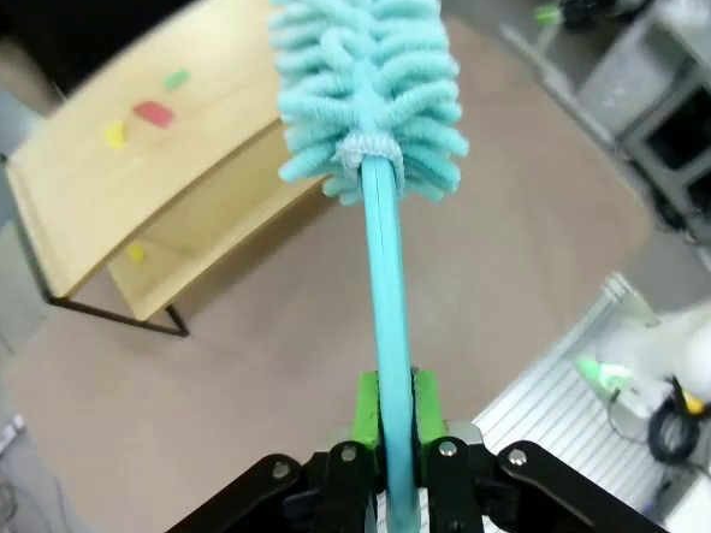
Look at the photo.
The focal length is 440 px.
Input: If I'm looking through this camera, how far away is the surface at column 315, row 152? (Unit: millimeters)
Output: Depth: 135 millimeters.
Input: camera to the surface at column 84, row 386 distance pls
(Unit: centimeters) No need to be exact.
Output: Roughly 64 centimeters from the viewpoint.
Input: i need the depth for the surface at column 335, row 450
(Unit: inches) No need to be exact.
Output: 4 inches or so.
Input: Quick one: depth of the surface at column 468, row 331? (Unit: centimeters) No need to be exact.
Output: Roughly 68 centimeters.
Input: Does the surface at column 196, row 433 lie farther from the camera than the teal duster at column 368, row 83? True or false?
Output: true
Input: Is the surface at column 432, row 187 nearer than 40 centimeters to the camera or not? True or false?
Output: true
